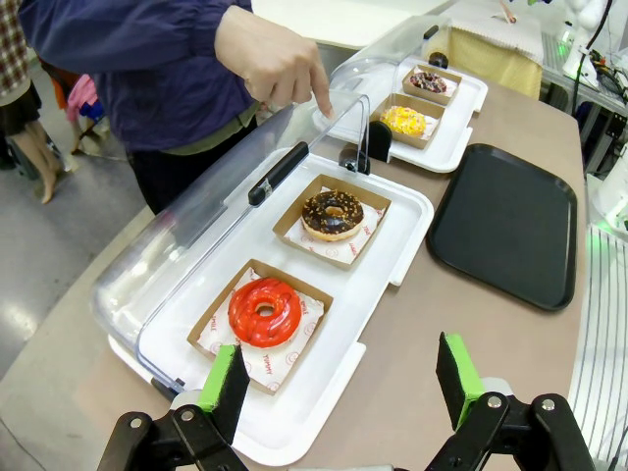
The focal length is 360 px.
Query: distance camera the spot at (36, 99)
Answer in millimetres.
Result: 1614 millimetres.
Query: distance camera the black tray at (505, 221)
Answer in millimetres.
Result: 561 millimetres.
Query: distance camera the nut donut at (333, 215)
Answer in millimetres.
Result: 531 millimetres.
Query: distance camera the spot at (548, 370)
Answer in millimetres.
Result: 395 millimetres.
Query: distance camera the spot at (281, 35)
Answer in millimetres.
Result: 323 millimetres.
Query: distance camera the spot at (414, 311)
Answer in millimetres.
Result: 463 millimetres.
